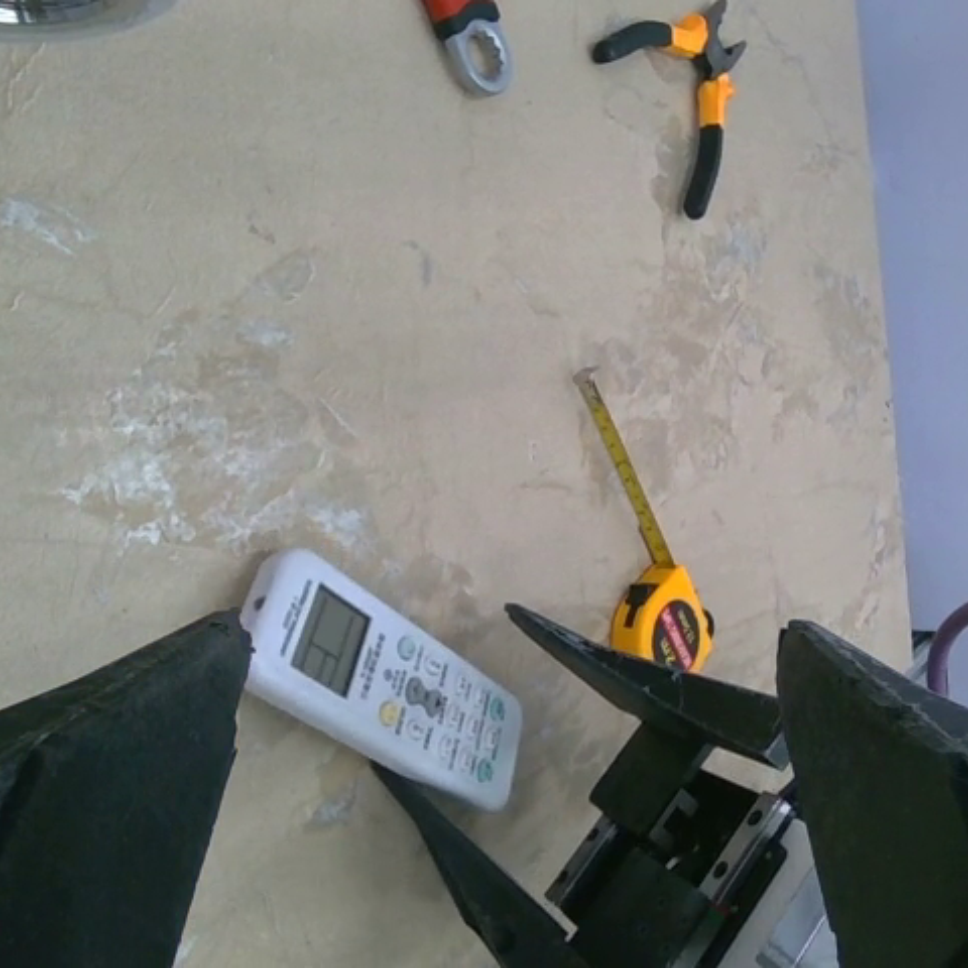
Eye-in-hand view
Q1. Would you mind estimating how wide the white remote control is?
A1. 1.8 inches

